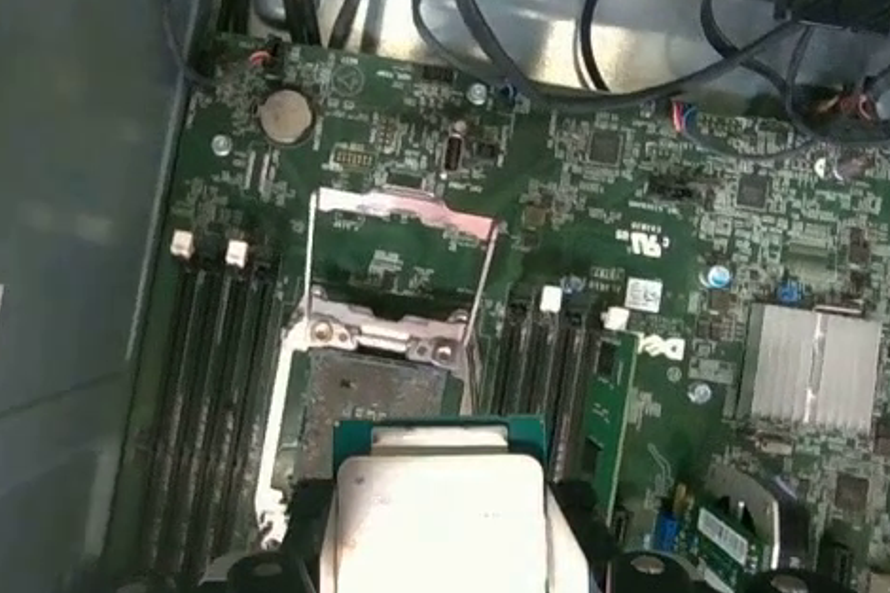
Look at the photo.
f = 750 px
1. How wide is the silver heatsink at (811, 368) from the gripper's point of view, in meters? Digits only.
0.046
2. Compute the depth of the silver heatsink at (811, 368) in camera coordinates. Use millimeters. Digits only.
270
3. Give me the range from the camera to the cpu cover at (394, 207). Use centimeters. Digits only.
28.8
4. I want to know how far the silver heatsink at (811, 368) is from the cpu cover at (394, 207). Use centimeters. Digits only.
16.3
